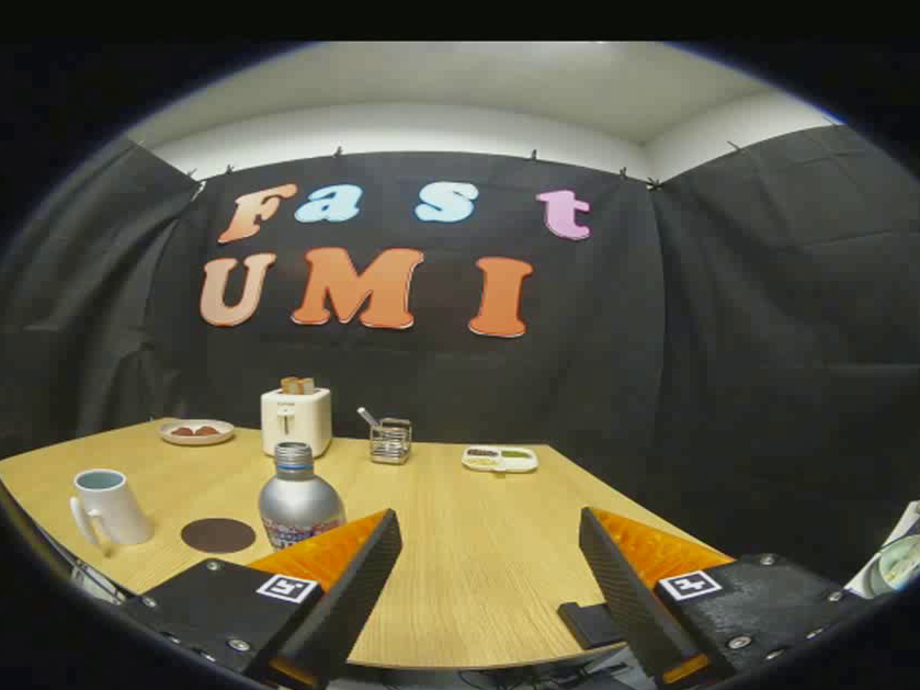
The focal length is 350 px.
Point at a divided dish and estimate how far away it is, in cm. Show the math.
Pixel: (500, 459)
Endpoints: (462, 459), (537, 459)
Size in the image = 537 - 462 = 75 px
Physical size ≈ 17.3 cm
Depth = focal length × physical size / size in the image = 350 × 17.3 / 75 = 80.7 cm
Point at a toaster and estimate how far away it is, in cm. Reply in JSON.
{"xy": [295, 420], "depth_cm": 66.9}
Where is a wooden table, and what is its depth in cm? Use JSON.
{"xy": [470, 575], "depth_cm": 32.5}
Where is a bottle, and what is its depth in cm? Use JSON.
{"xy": [301, 497], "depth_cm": 21.5}
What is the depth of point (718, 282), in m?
0.76
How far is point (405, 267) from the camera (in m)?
0.94
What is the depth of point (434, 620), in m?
0.23
